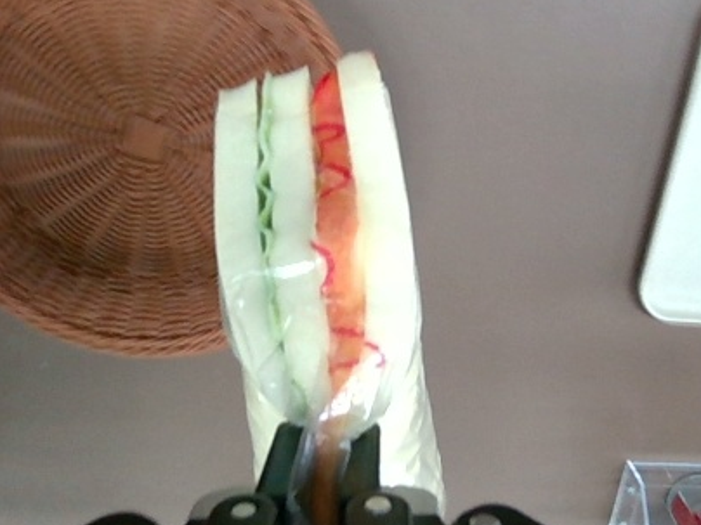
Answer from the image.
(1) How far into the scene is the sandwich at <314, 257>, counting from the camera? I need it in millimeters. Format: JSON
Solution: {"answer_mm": 158}
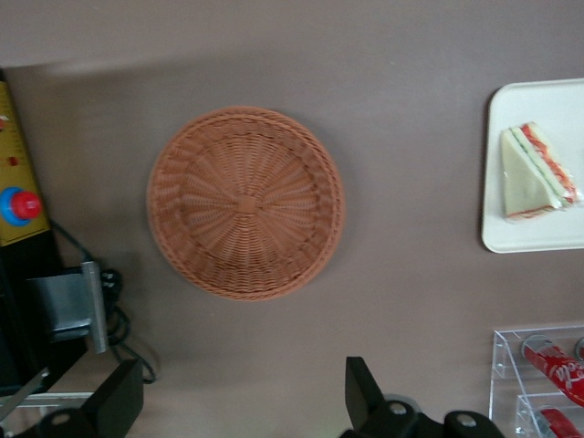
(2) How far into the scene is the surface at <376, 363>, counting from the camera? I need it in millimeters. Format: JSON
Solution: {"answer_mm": 647}
